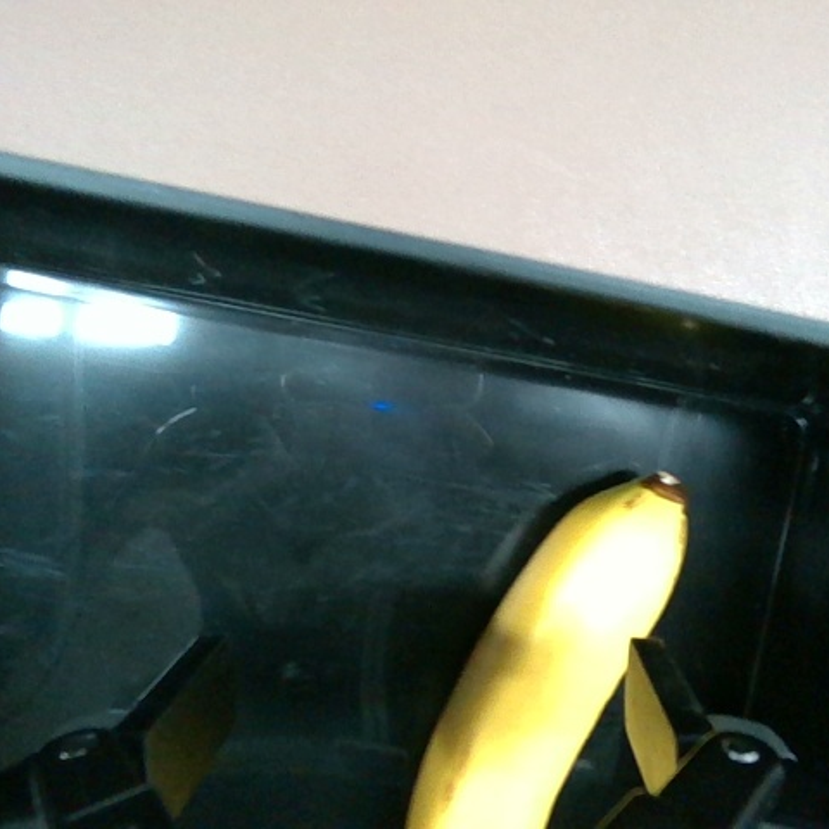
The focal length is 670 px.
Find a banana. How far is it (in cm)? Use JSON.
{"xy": [562, 665], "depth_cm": 17.4}
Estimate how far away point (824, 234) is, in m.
0.21
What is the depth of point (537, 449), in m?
0.20
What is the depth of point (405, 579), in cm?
20.4
